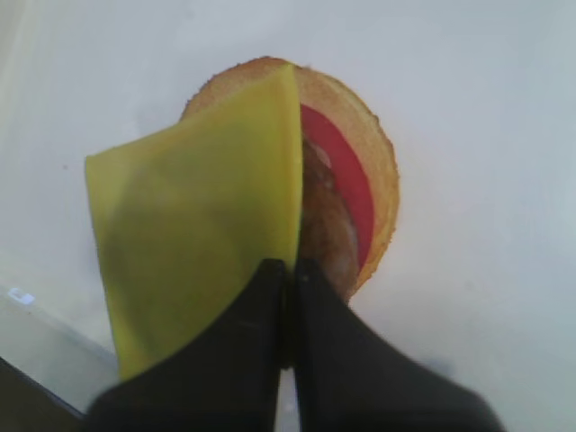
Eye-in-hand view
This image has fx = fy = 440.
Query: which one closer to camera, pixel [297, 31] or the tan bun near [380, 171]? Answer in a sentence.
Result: The tan bun near [380, 171] is closer to the camera.
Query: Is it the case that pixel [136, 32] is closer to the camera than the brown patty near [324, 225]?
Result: no
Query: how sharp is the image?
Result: a bit soft and blurry
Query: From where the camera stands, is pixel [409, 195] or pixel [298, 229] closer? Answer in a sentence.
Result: Pixel [298, 229] is in front.
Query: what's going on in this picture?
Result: a dark gripper is over a yellow square slice that partly covers a brown patty, a red slice and a tan bun on a pale surface.
